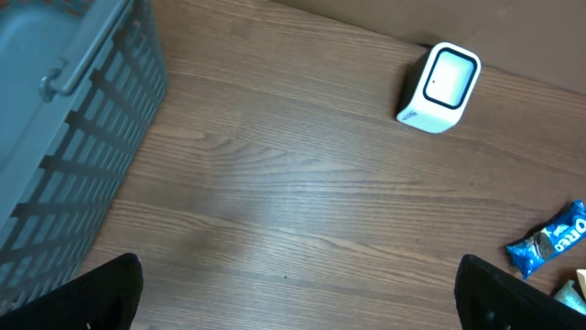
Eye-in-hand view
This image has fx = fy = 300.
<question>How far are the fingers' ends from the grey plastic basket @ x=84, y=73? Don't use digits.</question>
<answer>nineteen centimetres</answer>
